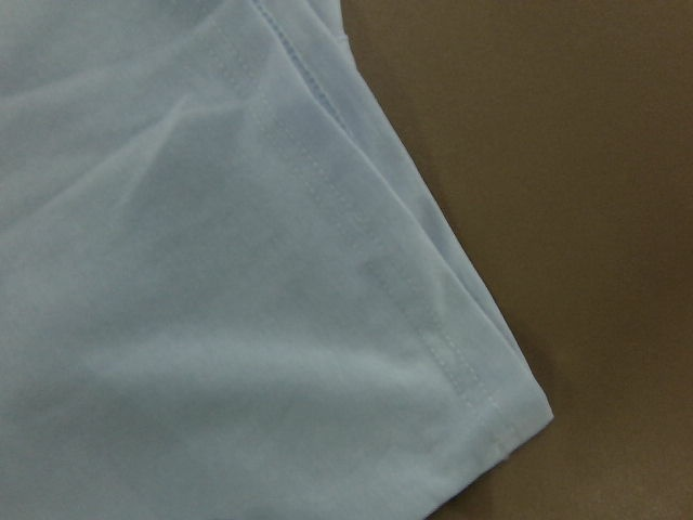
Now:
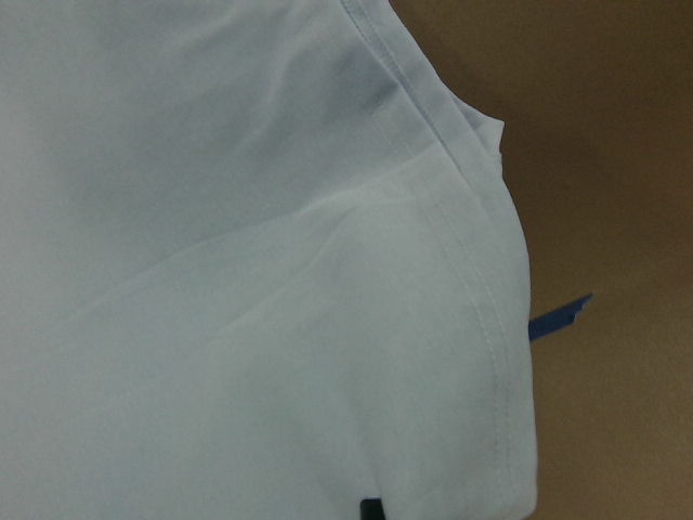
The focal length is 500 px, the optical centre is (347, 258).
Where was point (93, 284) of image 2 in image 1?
out of view
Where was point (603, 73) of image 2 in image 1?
[594, 220]
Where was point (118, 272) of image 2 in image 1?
out of view
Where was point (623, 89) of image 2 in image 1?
[623, 243]
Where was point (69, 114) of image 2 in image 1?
out of view
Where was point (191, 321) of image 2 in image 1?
out of view
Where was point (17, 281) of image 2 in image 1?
out of view
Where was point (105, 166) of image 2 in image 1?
out of view
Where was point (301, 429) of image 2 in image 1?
out of view
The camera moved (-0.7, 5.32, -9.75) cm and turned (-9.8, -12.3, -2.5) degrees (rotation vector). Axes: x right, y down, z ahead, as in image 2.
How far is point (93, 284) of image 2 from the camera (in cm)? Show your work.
Same point in image 1: out of view, so can't triangulate
Estimated depth ≈ 27.1 cm
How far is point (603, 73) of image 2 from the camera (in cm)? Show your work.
Same point in image 1: (594, 220)
Lens distortion: small
Without the rotation = (594, 220) rotated by (9.8, 12.3, 2.5) degrees = (760, 135)
Disparity in x = 760 - 603 = 157 px
Pixels from centre = 760 - 347 = 413 px
Depth = (focal length * move right - pixels from centre * move ahead) / disparity = (500 * (-0.7) - 413 * (-9.75)) / 157 = (-350 - (-4026.75)) / 157 = 3676.75 / 157 = 23.4 cm
